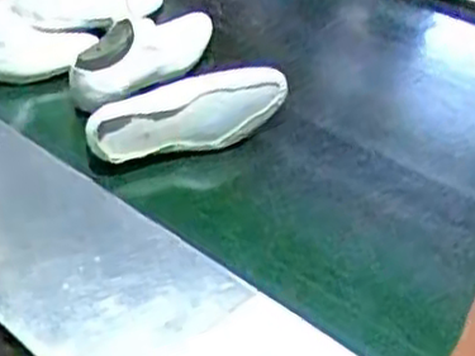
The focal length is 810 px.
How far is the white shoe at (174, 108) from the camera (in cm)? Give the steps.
Edges: (86, 135), (286, 97)
Physical span across the view ≈ 29.9 cm
Span in pixels = sqrt((286 - 86)^2 + (135 - 97)^2) = 204 px
Distance = focal length * physical span / span in pixels = 810 * 29.9 / 204 = 118.7 cm
